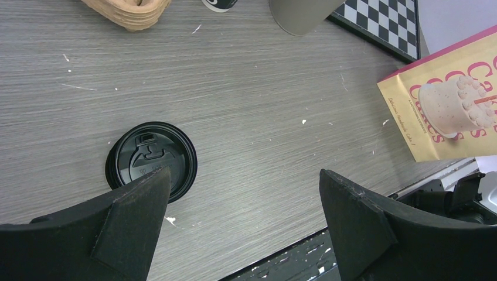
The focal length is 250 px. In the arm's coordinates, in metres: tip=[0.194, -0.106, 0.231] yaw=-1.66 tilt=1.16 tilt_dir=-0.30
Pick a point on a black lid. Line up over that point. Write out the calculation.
Black lid: pixel (154, 146)
Spot straight below the gripper: (184, 186)
Offset right in the image ≈ -0.037 m
Offset up in the image ≈ 0.044 m
Image right, in the arm's axes = (cos(yaw), sin(yaw)) = (cos(-1.66), sin(-1.66)) = (-0.089, -0.996)
Image up, in the arm's axes = (-sin(yaw), cos(yaw)) = (0.996, -0.089)
Move = offset right × image right + offset up × image up = -0.037 × (-0.089, -0.996) + 0.044 × (0.996, -0.089) = (0.047, 0.033) m
New position = tip + move = (0.194, -0.106) + (0.047, 0.033) = (0.241, -0.073) m
Distance to move = √(0.047² + 0.033²) = 0.057 m
Lined up before the move (within 0.02 m)? 0.057 ≥ 0.02, so no
